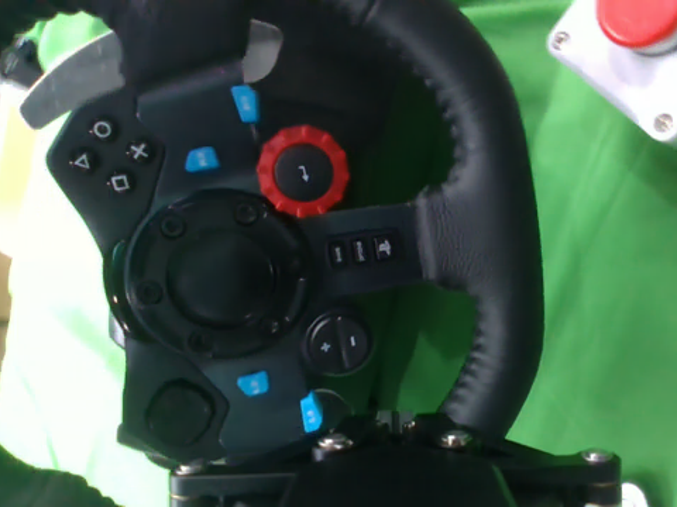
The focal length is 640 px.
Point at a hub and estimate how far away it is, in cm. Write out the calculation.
Position in the image: (219, 275)
Opposite edges: (125, 263), (307, 282)
Size in pixels = √((307 - 125)² + (282 - 263)²) = 183 px
Real size ≈ 7.1 cm
Distance from the camera = focal length · real size / size in pixels = 640 · 7.1 / 183 = 24.8 cm
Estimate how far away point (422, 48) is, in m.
0.236
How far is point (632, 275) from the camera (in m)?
0.325
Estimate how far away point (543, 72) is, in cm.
35.1
